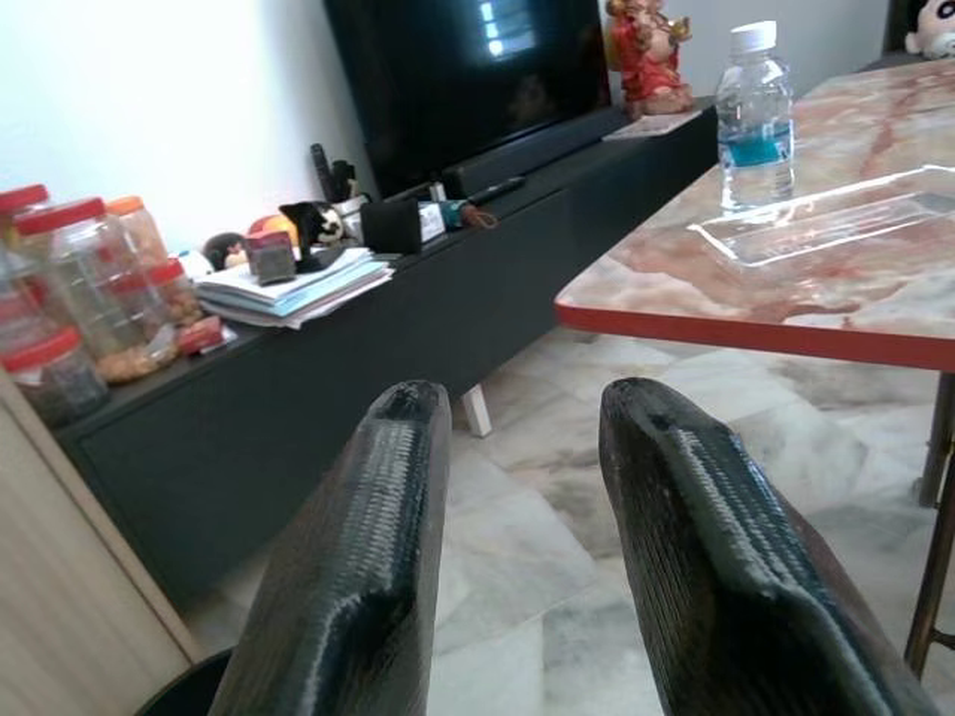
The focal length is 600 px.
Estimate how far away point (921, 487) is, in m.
1.06
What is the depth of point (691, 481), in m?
0.07
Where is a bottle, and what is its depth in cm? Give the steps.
Pixel: (754, 96)
Edges: (718, 117), (791, 114)
Size in pixels = sqrt((791 - 718)^2 + (117 - 114)^2) = 73 px
True size: about 5.1 cm
Distance = focal length * true size / size in pixels = 600 * 5.1 / 73 = 41.9 cm
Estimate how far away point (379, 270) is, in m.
1.04
